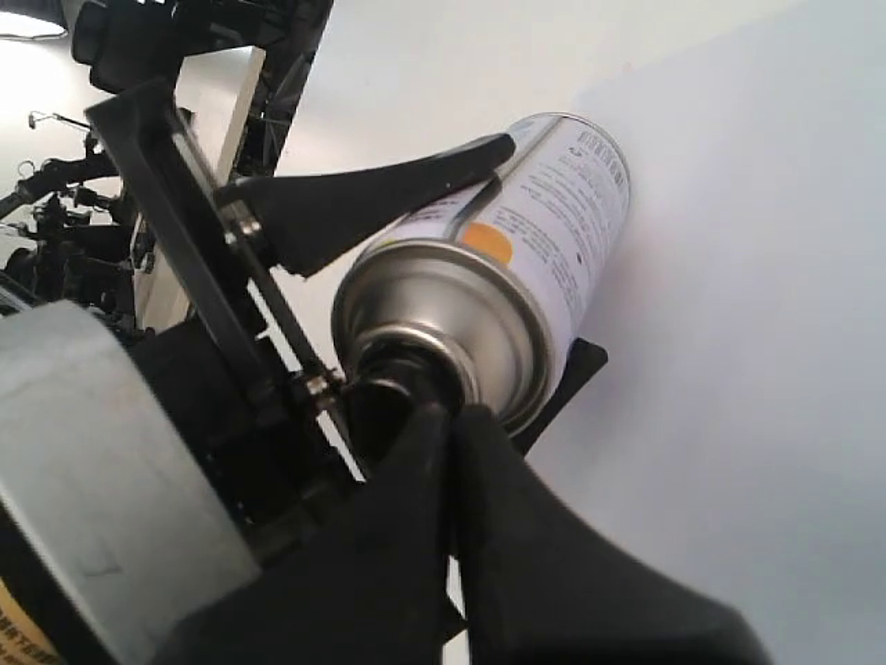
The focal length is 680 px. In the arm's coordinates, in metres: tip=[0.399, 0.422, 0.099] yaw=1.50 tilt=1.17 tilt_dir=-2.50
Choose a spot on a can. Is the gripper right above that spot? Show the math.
Can: at (481, 280)
Going straight down, the gripper lands at: (797, 536)
Offset right in the picture ≈ 0.003 m
Offset up in the picture ≈ 0.042 m
Picture right, in the arm's axes = (cos(yaw), sin(yaw)) = (cos(1.50), sin(1.50)) = (0.071, 0.997)
Picture up, in the arm's axes = (-sin(yaw), cos(yaw)) = (-0.997, 0.071)
Move = offset right · picture right + offset up · picture up = 0.003 · (0.071, 0.997) + 0.042 · (-0.997, 0.071) = (-0.042, 0.006) m
Target = tip + move = (0.399, 0.422) + (-0.042, 0.006) = (0.357, 0.428) m
Distance to move = √((-0.042)² + 0.006²) = 0.042 m
Lined up (within 0.02 m)? 0.042 ≥ 0.02, so no
